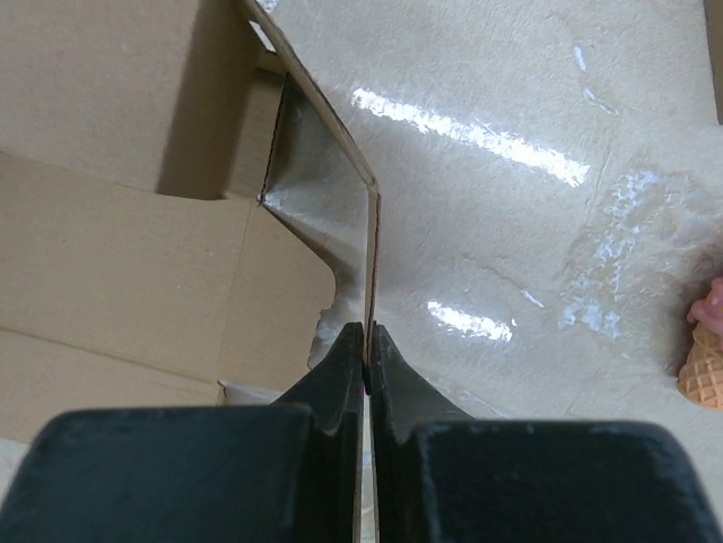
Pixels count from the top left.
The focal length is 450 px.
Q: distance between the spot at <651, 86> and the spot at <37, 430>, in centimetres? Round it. It's about 32 centimetres.
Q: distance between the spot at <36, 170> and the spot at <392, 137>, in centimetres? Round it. It's about 15 centimetres.
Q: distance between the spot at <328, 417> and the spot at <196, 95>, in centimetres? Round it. It's about 7 centimetres.
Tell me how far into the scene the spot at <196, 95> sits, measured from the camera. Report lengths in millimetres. The spot at <196, 95> sits about 96 millimetres away.
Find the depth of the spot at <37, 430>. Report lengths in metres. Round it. About 0.22 metres.
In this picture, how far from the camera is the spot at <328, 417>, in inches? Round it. About 3 inches.
